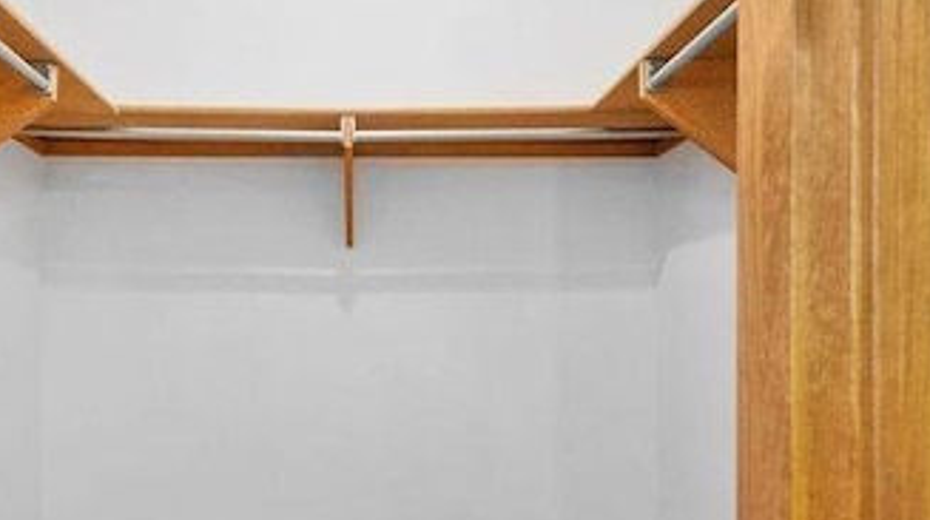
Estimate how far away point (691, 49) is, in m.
1.507
